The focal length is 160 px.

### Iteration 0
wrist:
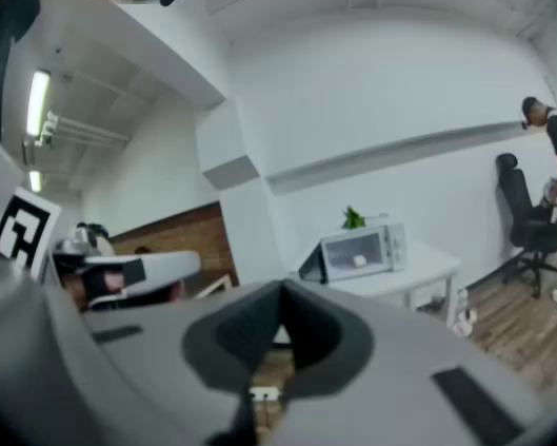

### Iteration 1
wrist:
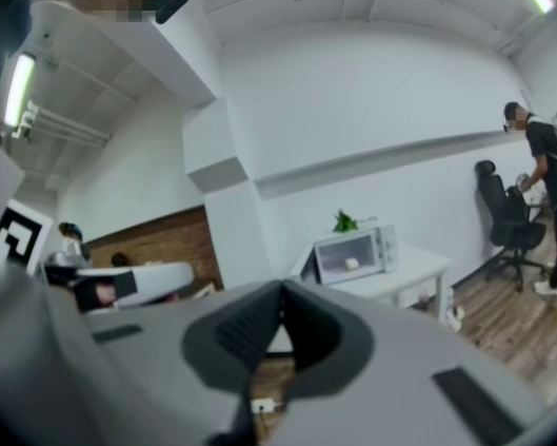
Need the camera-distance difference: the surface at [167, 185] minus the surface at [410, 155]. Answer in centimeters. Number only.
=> 25.5
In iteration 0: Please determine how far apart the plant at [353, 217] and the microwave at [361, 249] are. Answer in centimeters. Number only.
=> 18.5
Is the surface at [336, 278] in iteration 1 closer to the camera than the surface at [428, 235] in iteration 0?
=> yep
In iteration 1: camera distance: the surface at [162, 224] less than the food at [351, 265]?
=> nope
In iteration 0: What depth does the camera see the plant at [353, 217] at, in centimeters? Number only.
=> 78.3
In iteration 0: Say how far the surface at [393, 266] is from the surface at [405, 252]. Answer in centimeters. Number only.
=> 8.7
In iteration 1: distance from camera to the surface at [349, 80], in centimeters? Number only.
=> 88.6
